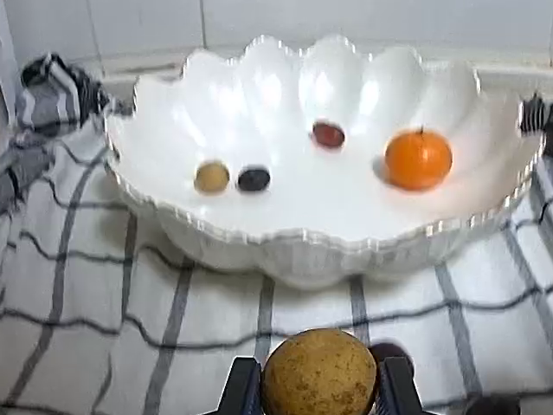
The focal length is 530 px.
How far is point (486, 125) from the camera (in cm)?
37.1
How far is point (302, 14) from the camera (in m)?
0.447
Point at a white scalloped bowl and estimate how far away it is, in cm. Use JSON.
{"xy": [211, 123], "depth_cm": 40.1}
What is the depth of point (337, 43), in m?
0.444
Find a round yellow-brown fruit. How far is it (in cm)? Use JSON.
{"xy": [322, 373], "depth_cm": 11.0}
